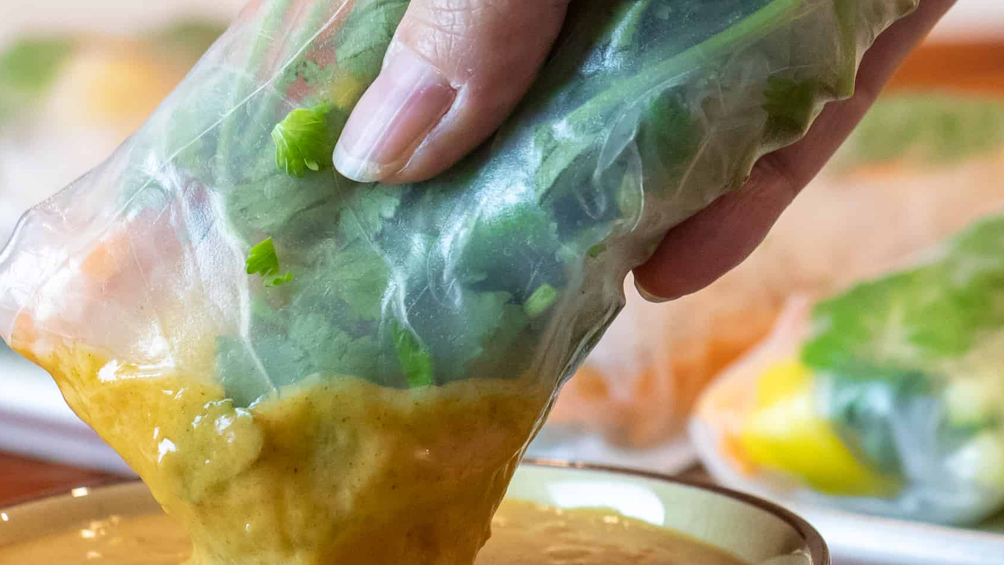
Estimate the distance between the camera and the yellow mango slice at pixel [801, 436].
39.4 centimeters
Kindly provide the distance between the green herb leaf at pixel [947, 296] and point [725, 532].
11.9 centimeters
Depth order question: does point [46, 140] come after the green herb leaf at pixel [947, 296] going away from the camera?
Yes
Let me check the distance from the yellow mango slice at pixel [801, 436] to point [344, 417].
14.1 centimeters
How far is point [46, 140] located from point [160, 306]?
25.6 centimeters
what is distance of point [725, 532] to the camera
30.4 centimeters
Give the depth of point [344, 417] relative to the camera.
27.0 centimeters
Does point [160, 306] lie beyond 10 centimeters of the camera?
Yes
